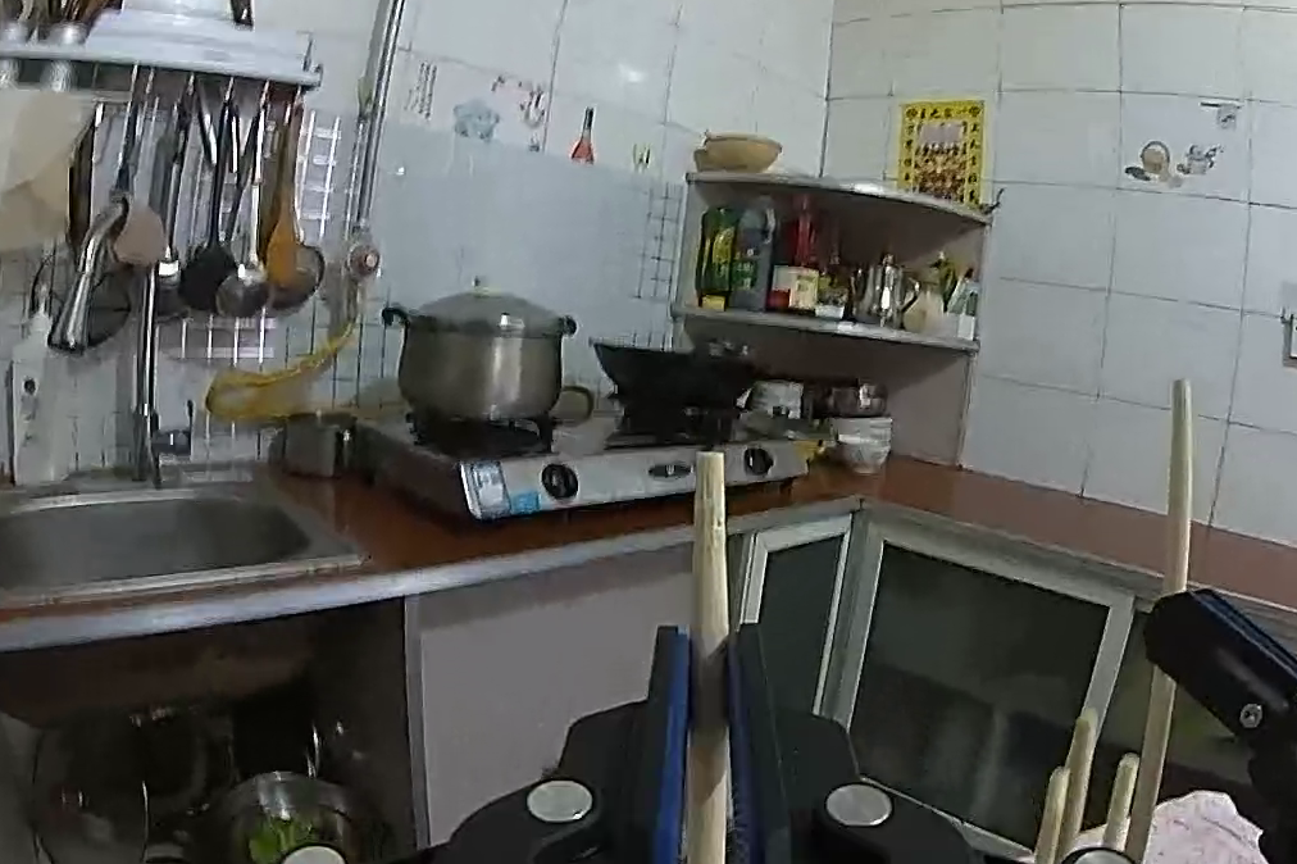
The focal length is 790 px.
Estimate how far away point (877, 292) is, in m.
1.753
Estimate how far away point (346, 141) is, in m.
1.175
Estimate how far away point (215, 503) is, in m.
0.925
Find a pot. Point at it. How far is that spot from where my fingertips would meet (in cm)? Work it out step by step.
Where the fingertips would meet: pixel (703, 663), depth ≈ 13.1 cm
Pot: pixel (482, 354), depth ≈ 105.0 cm
Ahead = object depth − fingertip depth = 105.0 − 13.1 = 91.9 cm
Right of the fingertips ≈ -30.3 cm
Down from the fingertips ≈ -17.4 cm
Distance = √(ahead² + right² + down²) = √(91.9² + (-30.3)² + (-17.4)²) = 98.3 cm
